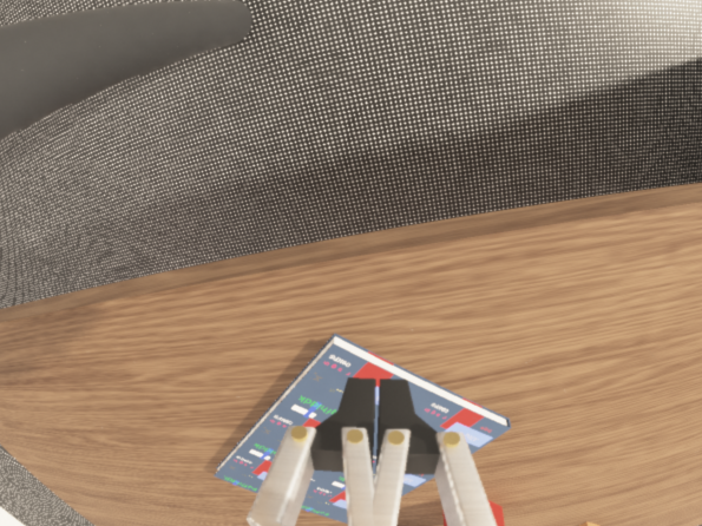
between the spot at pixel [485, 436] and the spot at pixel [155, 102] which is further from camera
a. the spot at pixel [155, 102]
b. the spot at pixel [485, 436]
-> a
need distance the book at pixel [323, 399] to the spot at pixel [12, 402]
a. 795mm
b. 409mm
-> b
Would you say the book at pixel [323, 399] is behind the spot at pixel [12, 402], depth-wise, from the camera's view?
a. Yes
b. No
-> b
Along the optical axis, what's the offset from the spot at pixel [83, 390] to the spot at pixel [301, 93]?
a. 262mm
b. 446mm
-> b
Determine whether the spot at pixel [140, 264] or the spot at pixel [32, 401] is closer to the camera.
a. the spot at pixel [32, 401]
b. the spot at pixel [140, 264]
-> a
